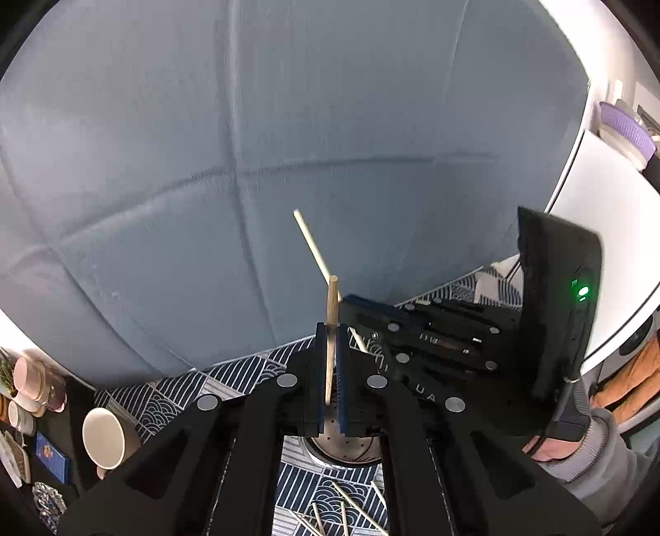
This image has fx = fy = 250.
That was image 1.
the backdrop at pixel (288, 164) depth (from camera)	19.0 cm
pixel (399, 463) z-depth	4.3 cm
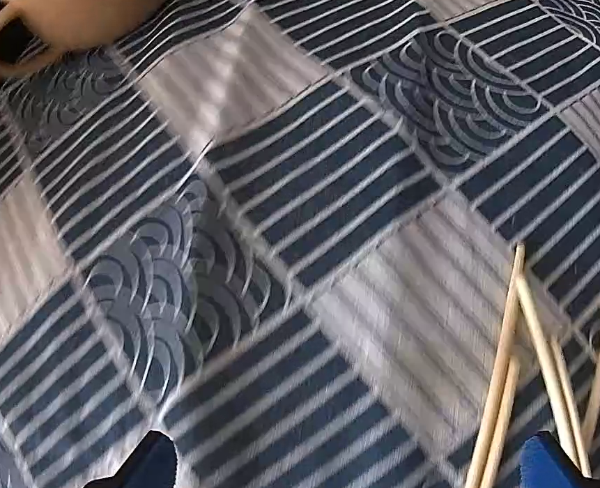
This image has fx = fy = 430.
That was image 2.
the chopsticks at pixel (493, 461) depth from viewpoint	12.0 cm
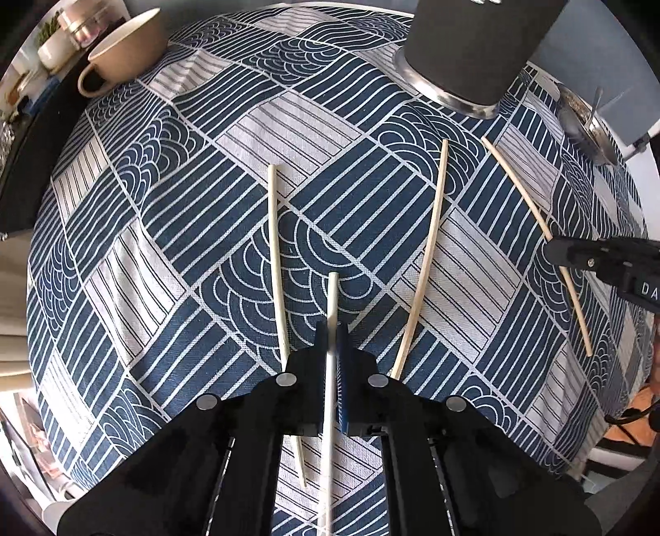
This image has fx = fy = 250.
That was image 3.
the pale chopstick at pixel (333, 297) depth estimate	15.1 cm
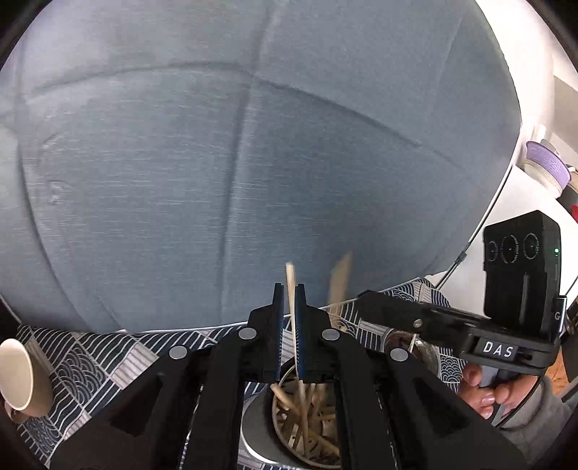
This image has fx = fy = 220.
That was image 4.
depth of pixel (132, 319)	24.8 cm
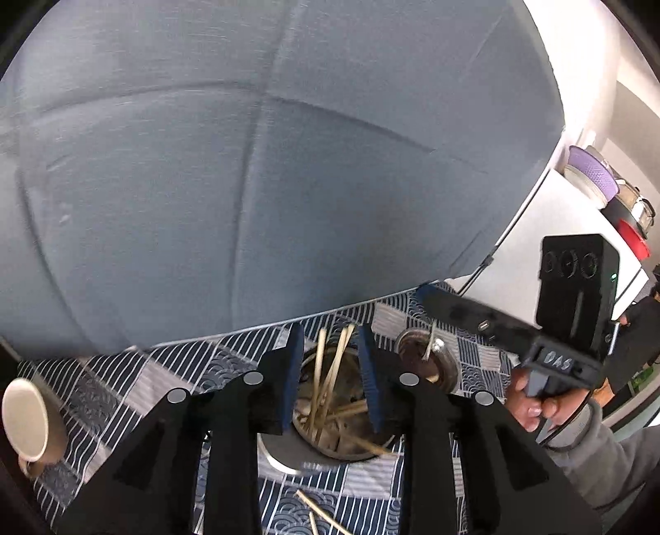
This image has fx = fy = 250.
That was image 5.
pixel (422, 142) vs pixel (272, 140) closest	Pixel (272, 140)
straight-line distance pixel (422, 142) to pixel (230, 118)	20.2 cm
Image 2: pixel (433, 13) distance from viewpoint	19.5 cm
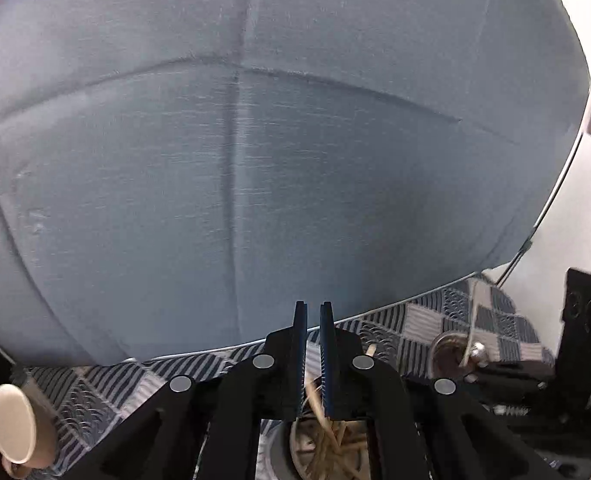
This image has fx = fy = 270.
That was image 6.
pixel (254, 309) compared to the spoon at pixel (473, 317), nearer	Pixel (254, 309)
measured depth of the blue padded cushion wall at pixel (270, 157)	17.9 cm
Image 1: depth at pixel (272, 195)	20.4 cm
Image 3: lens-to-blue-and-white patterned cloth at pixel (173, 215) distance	16.0 cm
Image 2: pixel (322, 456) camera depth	12.7 cm
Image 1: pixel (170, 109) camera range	11.8 cm
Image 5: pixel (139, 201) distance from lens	15.4 cm
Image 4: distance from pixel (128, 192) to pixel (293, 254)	19.7 cm
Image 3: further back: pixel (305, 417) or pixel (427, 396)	Pixel (427, 396)
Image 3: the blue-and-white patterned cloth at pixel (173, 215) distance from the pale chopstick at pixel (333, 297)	13.2 cm
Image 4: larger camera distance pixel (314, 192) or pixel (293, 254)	Pixel (293, 254)
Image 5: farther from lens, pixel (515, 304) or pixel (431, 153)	Pixel (515, 304)
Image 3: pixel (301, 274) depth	15.6 cm
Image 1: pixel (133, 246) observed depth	17.2 cm
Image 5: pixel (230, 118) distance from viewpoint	14.6 cm
